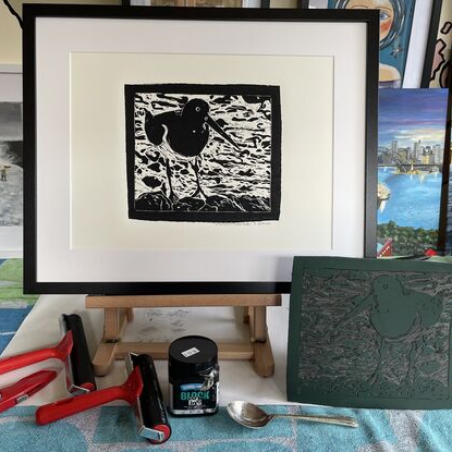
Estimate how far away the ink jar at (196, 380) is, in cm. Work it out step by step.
Edges: (193, 335), (193, 415)
True size across the view ≈ 9.3 cm
Size in pixels = 415 - 335 = 80 px
Focal length ≈ 460 px
Depth = focal length × true size / size in pixels = 460 × 9.3 / 80 = 53.5 cm
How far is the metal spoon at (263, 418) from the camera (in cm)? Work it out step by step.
Edges: (225, 408), (355, 427)
True size across the view ≈ 15.0 cm
Size in pixels = √((355 - 225)² + (427 - 408)²) = 131 px
Depth = focal length × true size / size in pixels = 460 × 15.0 / 131 = 52.7 cm
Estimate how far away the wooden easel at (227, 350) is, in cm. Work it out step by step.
Edges: (84, 304), (281, 304)
True size across the view ≈ 27.3 cm
Size in pixels = 281 - 84 = 197 px
Depth = focal length × true size / size in pixels = 460 × 27.3 / 197 = 63.7 cm
